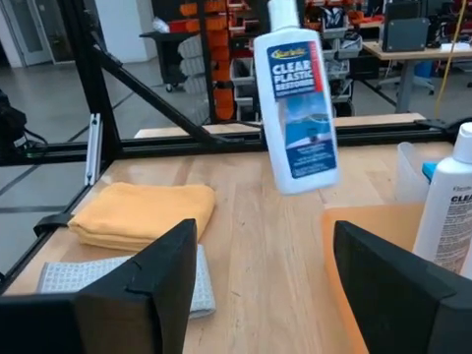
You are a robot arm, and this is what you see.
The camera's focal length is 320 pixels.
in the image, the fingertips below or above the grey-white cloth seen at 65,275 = above
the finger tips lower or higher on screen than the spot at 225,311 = higher
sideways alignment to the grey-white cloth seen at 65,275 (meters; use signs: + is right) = -0.21
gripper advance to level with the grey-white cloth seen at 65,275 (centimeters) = 21
